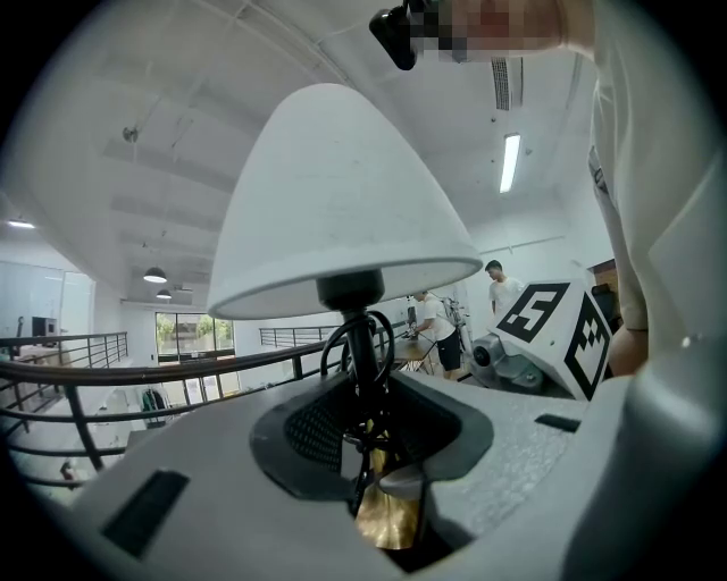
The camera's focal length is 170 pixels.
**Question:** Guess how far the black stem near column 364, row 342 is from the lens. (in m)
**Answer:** Approx. 0.106m.

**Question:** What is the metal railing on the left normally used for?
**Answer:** Keeping people from falling

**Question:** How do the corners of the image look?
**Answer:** The corners are dark because of the round fisheye view.

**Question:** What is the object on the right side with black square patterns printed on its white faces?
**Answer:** A cube with fiducial markers

